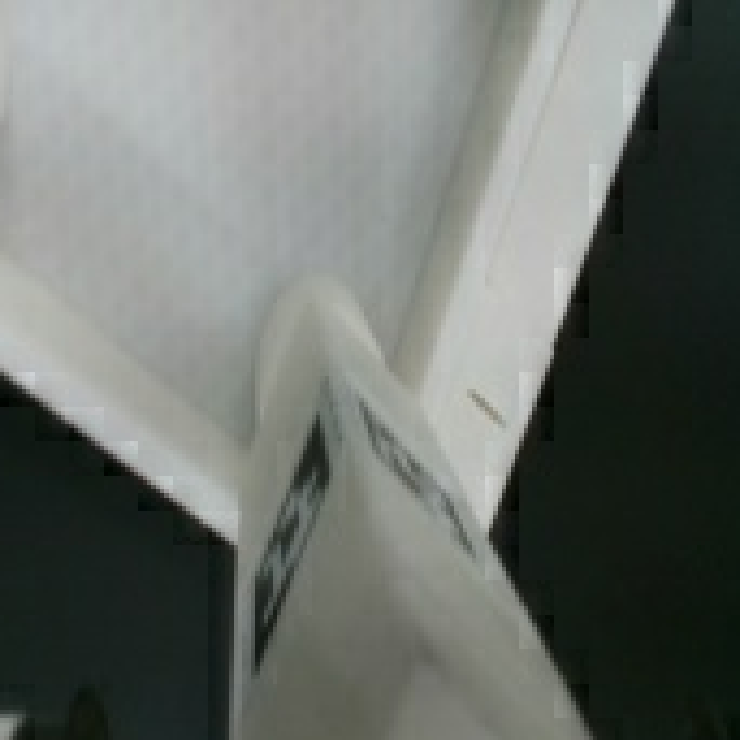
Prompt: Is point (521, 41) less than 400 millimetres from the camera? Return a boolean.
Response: True

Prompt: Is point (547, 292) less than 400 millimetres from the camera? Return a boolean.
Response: True

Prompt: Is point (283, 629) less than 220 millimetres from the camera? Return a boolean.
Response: True

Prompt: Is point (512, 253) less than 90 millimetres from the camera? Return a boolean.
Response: False

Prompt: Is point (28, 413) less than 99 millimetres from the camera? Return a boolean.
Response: False

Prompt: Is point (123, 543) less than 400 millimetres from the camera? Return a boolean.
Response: True

